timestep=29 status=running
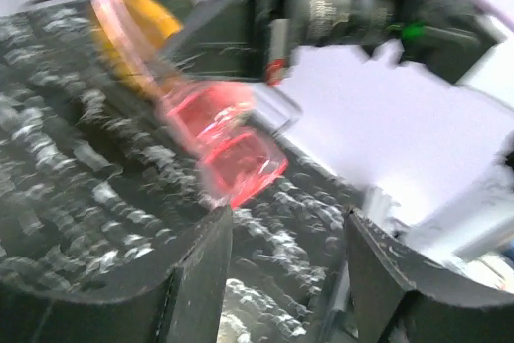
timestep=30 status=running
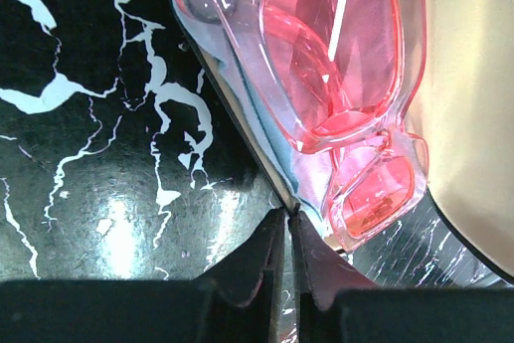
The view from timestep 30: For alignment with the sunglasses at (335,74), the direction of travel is right.
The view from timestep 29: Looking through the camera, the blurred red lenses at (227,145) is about 10 in away.
